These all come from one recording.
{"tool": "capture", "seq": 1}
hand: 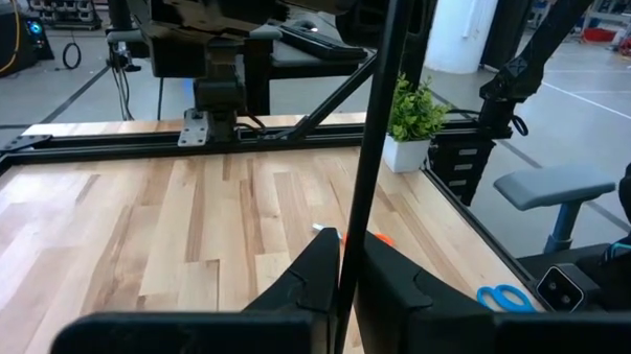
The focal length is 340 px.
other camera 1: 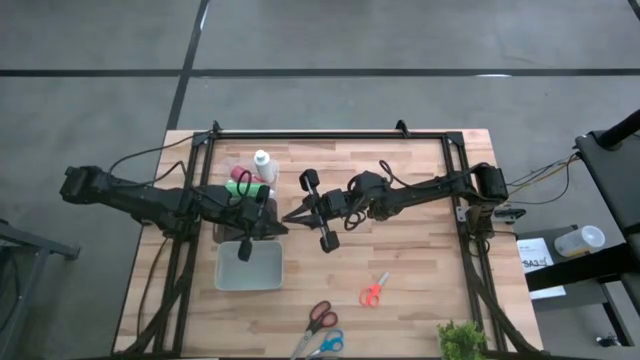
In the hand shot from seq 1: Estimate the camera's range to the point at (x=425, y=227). Around 50.3 cm.
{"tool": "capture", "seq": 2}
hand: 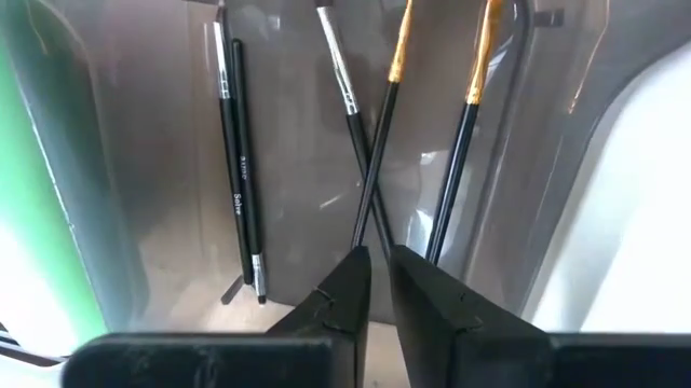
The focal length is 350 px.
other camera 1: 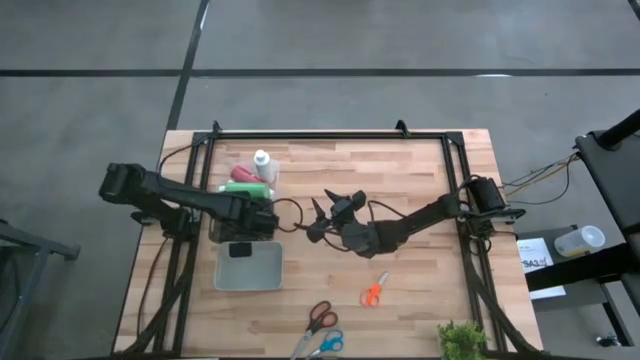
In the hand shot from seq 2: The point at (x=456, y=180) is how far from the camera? Around 15.8 cm.
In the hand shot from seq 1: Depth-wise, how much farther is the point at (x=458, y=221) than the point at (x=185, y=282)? Around 12.1 cm.
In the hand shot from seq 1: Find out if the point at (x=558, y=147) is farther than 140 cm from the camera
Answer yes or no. Yes.
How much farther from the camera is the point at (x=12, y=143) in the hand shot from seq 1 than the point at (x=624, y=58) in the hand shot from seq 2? 48.8 cm.
